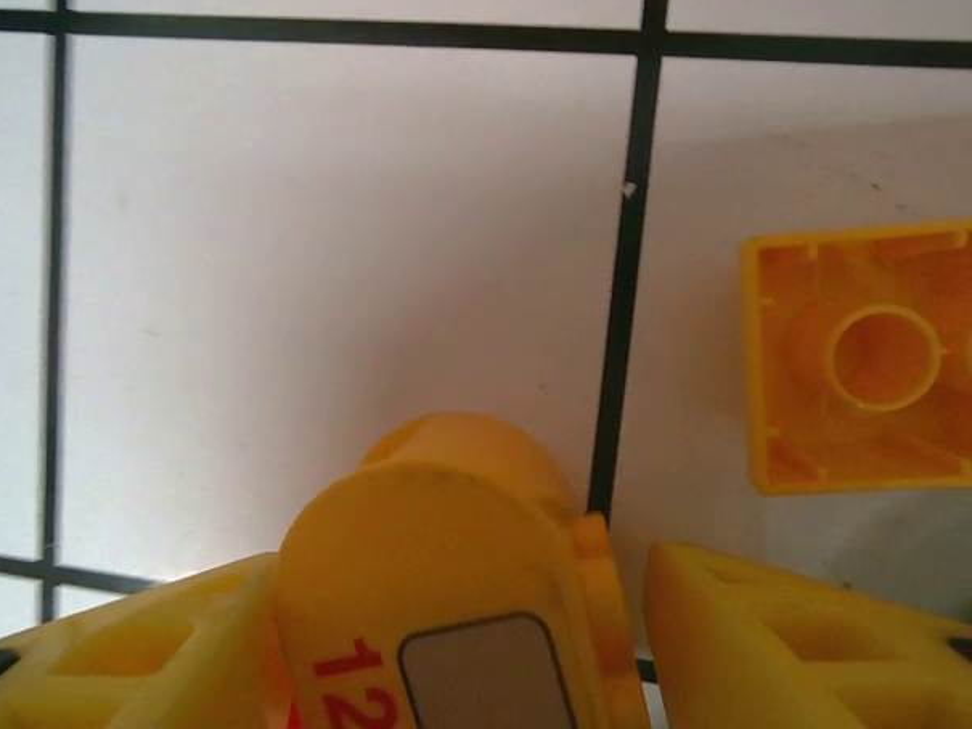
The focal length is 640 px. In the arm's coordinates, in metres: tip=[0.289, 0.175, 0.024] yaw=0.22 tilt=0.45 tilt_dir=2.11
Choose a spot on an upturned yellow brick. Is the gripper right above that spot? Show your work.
Upturned yellow brick: pixel (860, 360)
Where the gripper would land: (471, 584)
Gap right in the picture ≈ 0.052 m
Gap up in the picture ≈ 0.032 m
Picture right, in the arm's axes = (cos(yaw), sin(yaw)) = (cos(0.22), sin(0.22)) = (0.976, 0.218)
Picture up, in the arm's axes = (-sin(yaw), cos(yaw)) = (-0.218, 0.976)
Move = gap right × picture right + gap up × picture up = 0.052 × (0.976, 0.218) + 0.032 × (-0.218, 0.976) = (0.044, 0.043) m
New position = tip + move = (0.289, 0.175) + (0.044, 0.043) = (0.333, 0.218) m
Distance to move = √(0.044² + 0.043²) = 0.062 m
Lined up (within 0.02 m)? 0.062 ≥ 0.02, so no
